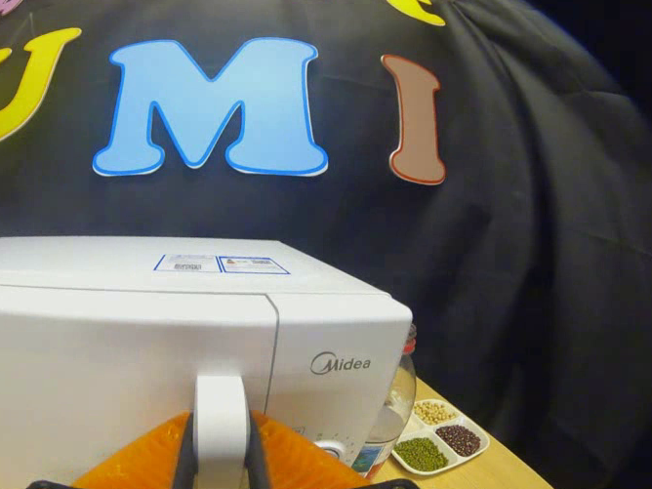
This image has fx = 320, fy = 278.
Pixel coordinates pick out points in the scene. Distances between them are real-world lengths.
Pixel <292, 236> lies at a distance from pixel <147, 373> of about 38.5 cm.
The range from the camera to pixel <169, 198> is 41.5 cm.
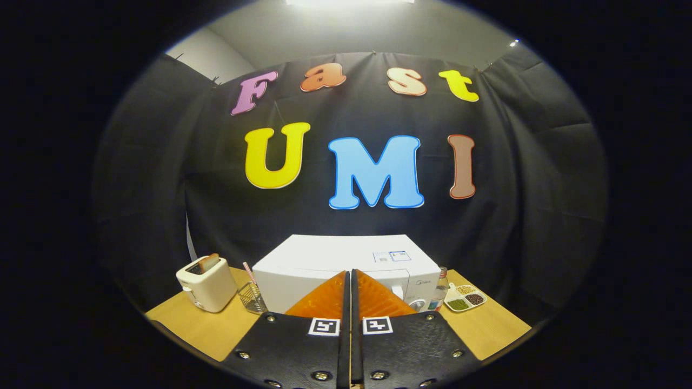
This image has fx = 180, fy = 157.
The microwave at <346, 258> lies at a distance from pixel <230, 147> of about 77.3 cm.
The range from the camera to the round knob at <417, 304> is 30.8 cm.
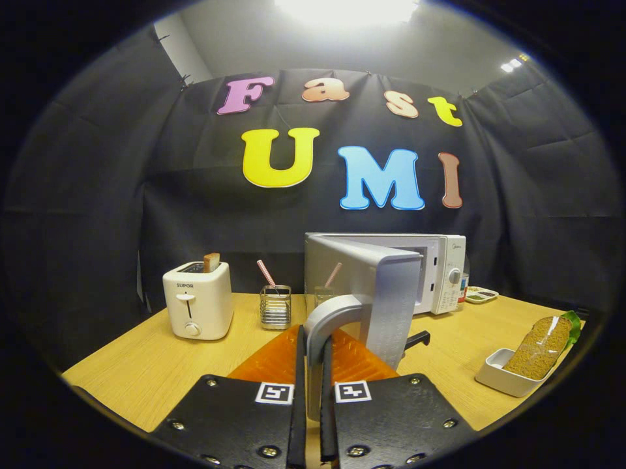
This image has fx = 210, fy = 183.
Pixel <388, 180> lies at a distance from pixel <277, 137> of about 49.3 cm.
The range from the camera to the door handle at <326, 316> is 12.4 cm.
